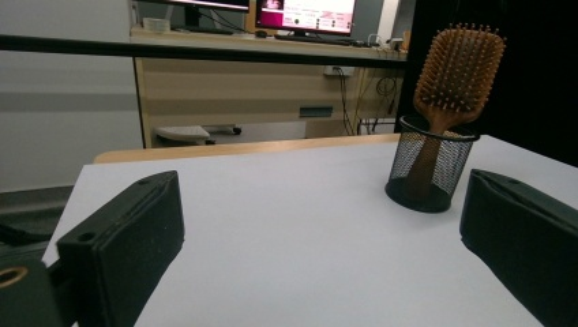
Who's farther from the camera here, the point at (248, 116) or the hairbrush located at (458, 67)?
It would be the point at (248, 116).
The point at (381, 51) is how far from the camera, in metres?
Maybe 1.61 meters.
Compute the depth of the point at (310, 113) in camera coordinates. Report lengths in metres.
Approximately 1.68 meters.
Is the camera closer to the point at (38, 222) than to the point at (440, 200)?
no
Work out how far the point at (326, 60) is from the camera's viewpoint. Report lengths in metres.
Somewhere near 1.26 meters.
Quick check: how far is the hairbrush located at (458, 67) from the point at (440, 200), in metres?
I'd say 0.17 meters.
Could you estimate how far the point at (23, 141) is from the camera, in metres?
About 1.15 meters.
